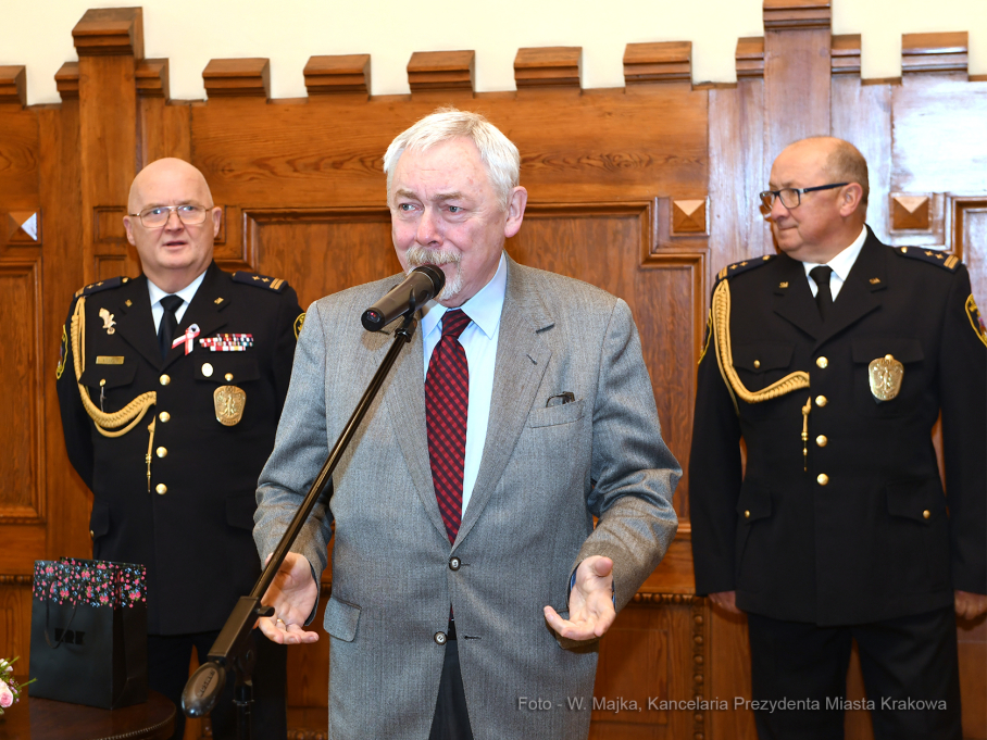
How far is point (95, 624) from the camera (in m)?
2.21
